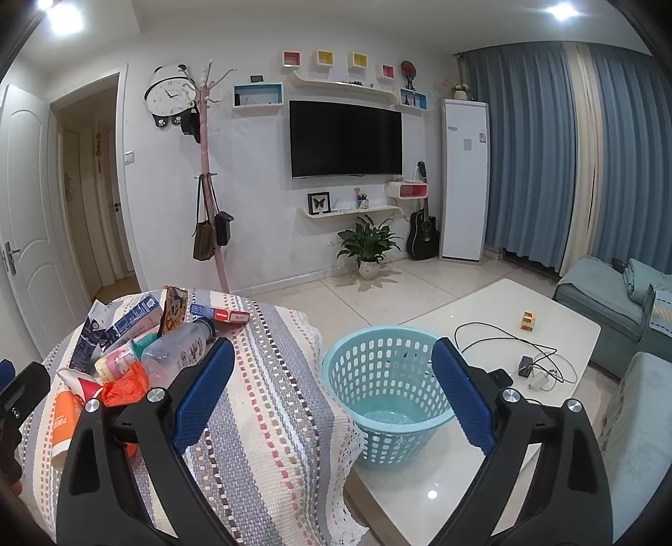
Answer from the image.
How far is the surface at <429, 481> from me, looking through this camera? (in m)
About 0.394 m from the camera.
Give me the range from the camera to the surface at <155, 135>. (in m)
Looks like 1.289 m.
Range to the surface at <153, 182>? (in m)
It's 1.406 m away.
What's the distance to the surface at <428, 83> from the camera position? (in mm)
2092 mm, roughly.
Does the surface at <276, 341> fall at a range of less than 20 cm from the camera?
nope
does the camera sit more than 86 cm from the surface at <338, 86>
yep
